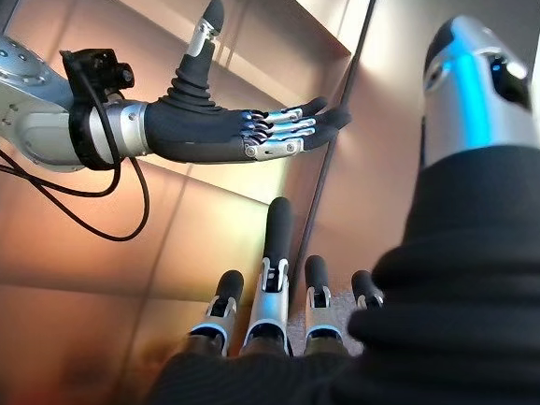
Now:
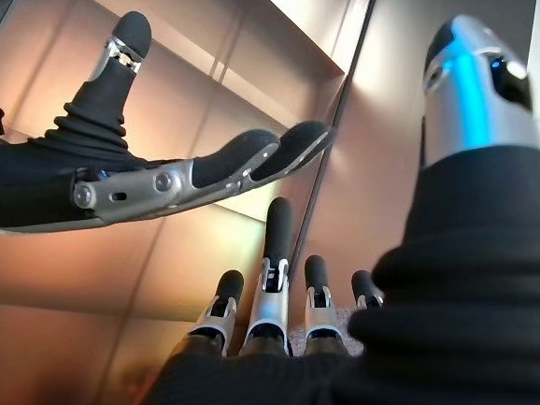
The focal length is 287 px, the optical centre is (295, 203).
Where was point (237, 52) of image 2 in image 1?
[243, 36]
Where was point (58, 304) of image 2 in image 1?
[81, 286]
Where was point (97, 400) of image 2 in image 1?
[121, 376]
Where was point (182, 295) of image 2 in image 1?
[197, 277]
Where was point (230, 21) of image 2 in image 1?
[235, 4]
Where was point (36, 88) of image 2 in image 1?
hidden
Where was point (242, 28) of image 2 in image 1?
[247, 10]
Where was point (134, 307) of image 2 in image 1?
[152, 288]
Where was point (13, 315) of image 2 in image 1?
[39, 298]
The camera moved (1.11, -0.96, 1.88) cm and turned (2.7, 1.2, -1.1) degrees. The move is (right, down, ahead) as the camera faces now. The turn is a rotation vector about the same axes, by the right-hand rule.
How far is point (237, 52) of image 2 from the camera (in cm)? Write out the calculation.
Same point in image 1: (243, 36)
Lens distortion: small
Corrected for the turn = (243, 36) rotated by (-2.7, -1.2, 1.1) degrees = (241, 52)
Disparity in x = 241 - 237 = 4 px, too small to triangulate
Depth: about 111.4 cm
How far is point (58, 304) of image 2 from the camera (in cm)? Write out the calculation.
Same point in image 1: (81, 286)
Lens distortion: small
Corrected for the turn = (81, 286) rotated by (-2.7, -1.2, 1.1) degrees = (66, 298)
Disparity in x = 66 - 58 = 8 px, too small to triangulate
Depth: about 83.6 cm
